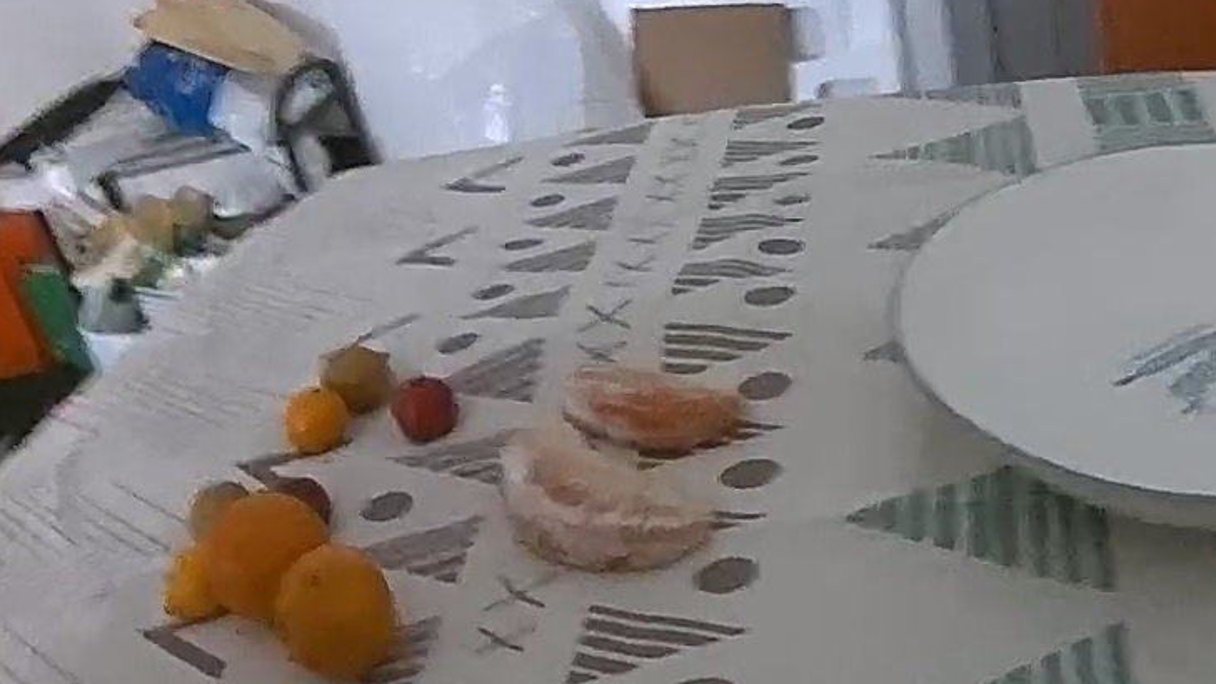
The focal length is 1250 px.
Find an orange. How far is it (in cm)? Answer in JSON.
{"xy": [336, 608], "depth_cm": 33.8}
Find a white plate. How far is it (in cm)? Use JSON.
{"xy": [1206, 337], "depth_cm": 39.8}
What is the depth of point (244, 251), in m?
0.664
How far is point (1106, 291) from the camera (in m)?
0.420
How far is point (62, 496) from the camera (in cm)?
47.3
